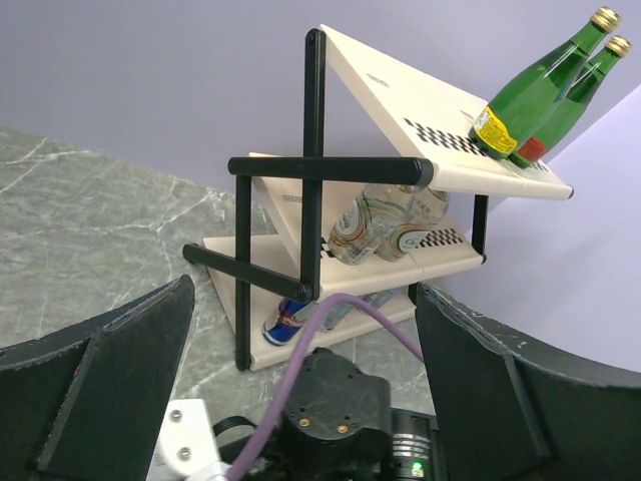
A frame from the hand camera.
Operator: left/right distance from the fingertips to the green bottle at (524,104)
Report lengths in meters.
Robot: The left/right displacement of the green bottle at (524,104) relative to the tool tip is 0.245 m right.
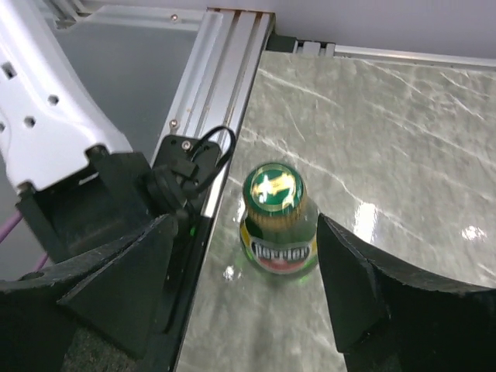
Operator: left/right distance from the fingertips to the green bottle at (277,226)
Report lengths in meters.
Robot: The left/right displacement of the green bottle at (277,226) relative to the tool tip is 0.016 m right.
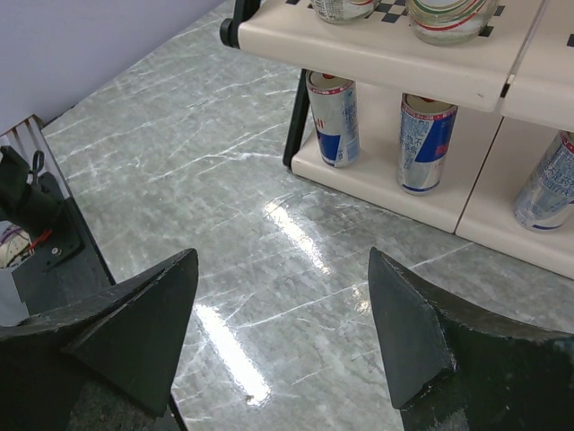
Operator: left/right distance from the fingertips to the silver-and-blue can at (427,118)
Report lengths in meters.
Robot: The left/right displacement of the silver-and-blue can at (427,118) relative to the tool tip is 0.126 m right.
